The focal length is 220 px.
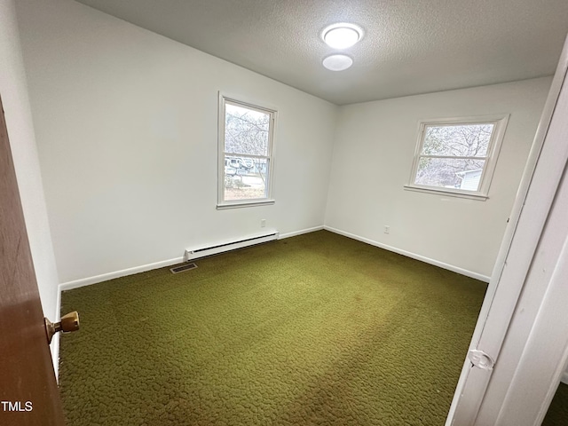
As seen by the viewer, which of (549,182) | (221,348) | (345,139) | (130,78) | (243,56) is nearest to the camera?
(549,182)

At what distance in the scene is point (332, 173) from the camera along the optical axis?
14.0 feet

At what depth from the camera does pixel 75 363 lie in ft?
4.56

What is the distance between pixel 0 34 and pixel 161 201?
5.23 ft

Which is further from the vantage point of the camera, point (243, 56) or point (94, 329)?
point (243, 56)

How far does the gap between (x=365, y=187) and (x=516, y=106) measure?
1.94m

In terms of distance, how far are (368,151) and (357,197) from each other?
0.79 meters

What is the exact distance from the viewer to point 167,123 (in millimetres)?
2295

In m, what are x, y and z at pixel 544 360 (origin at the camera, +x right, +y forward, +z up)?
(0.49, 0.42, -0.28)

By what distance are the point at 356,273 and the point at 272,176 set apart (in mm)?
1778

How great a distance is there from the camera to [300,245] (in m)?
3.60

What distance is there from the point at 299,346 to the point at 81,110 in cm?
257

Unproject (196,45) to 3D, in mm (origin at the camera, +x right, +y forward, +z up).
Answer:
(-877, 2256, 1678)

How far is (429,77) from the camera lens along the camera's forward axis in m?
2.53

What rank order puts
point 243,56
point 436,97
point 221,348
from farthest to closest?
point 436,97 → point 243,56 → point 221,348

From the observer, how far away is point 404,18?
1611 mm

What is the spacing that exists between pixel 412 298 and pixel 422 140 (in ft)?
7.12

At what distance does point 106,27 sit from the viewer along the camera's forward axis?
1.86m

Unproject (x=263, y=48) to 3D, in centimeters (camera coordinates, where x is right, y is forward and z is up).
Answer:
(-20, 221, 161)

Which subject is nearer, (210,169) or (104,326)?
(104,326)

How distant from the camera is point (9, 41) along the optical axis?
116 cm

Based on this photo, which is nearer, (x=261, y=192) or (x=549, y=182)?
(x=549, y=182)

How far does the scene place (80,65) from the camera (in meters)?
1.80
